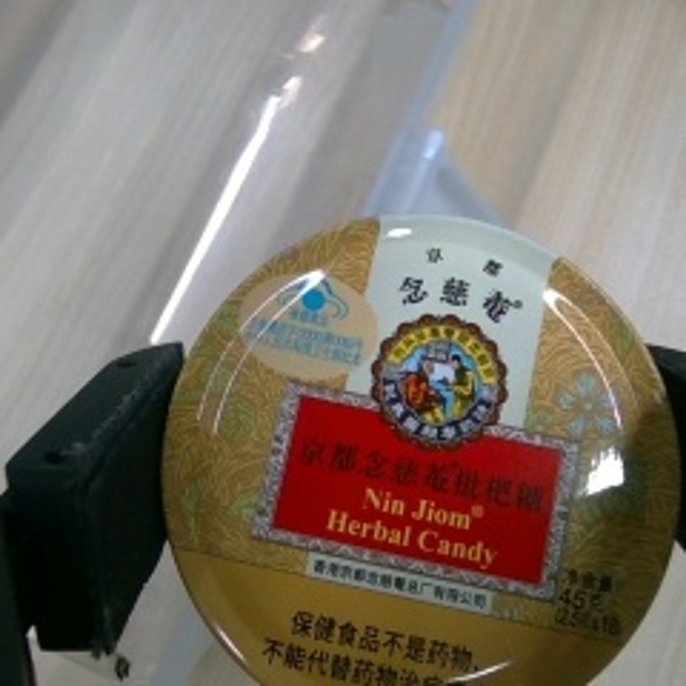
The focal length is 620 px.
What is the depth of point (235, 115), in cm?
26.8
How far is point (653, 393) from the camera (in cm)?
7.8
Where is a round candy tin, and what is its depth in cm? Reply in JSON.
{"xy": [424, 450], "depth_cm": 7.7}
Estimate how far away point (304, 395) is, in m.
0.078
